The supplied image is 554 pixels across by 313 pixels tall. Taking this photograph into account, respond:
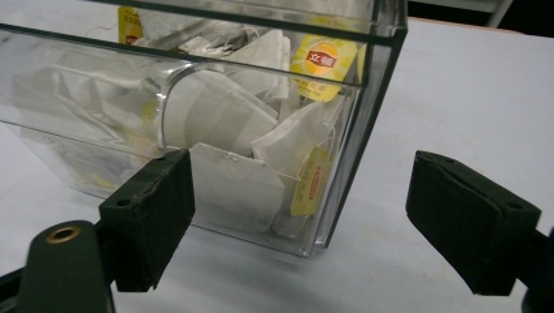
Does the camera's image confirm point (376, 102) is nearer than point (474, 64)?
Yes

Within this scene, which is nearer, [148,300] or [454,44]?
[148,300]

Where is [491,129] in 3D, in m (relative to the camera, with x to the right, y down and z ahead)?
(0.160, -0.020, 0.209)

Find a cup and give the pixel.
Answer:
[162,98]

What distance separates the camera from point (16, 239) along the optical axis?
14.5 cm

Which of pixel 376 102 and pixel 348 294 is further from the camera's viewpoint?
pixel 348 294

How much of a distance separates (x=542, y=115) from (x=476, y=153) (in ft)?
0.275

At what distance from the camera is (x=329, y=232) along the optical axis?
0.432ft

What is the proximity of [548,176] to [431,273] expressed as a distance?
4.52 inches

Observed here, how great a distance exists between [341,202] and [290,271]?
0.051 metres

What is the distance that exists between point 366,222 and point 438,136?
0.317 feet

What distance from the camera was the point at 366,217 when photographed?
15.9 centimetres

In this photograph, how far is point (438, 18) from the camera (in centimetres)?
172.3

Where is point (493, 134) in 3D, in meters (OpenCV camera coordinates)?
(0.158, -0.016, 0.206)

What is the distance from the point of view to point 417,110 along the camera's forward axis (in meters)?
0.223

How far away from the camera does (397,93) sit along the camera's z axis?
23.8 centimetres

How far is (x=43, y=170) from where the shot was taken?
0.173m

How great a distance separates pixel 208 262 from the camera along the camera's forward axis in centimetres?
14.0
